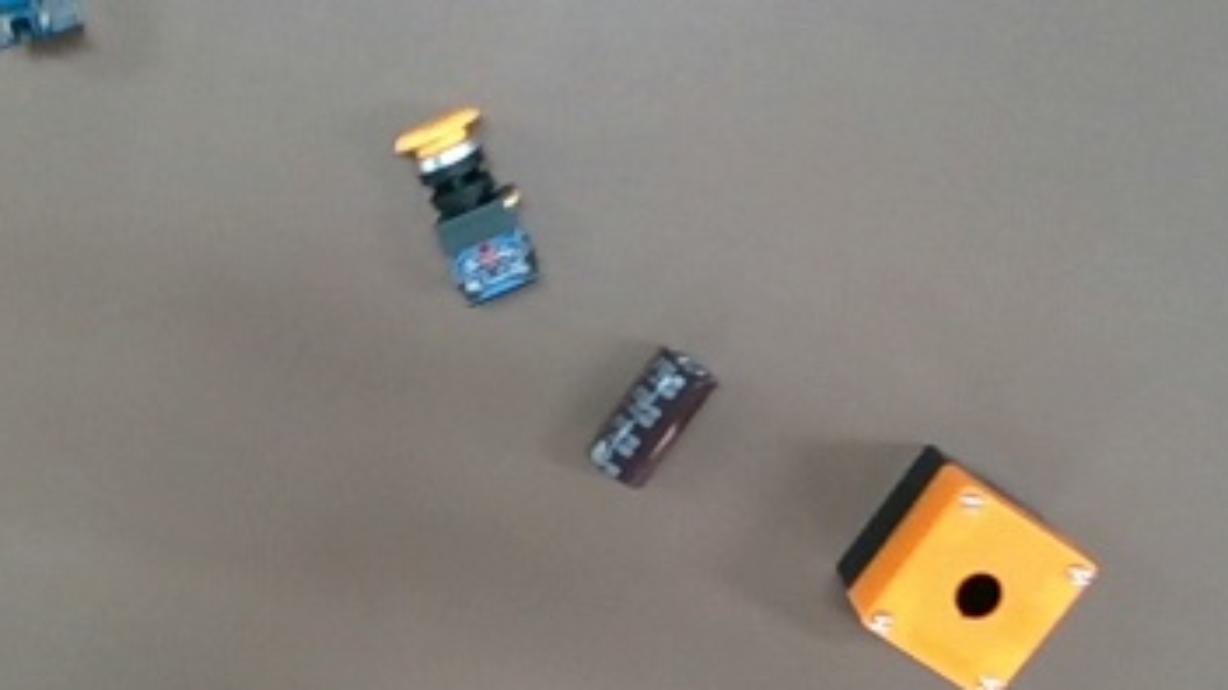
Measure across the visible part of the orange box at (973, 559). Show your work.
Actual size ≈ 8.0 cm
Edge pixels: (906, 652), (1014, 505)
Size in pixels = sqrt((1014 - 906)^2 + (652 - 505)^2) = 182 px
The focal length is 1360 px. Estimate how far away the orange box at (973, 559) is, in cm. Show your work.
Depth = focal length * actual size / size in pixels = 1360 * 8.0 / 182 = 59.8 cm
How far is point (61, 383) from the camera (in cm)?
63.6
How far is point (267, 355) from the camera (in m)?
0.631
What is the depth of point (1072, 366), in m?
0.626
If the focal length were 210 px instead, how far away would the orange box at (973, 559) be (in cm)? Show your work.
Depth = focal length * actual size / size in pixels = 210 * 8.0 / 182 = 9.2 cm
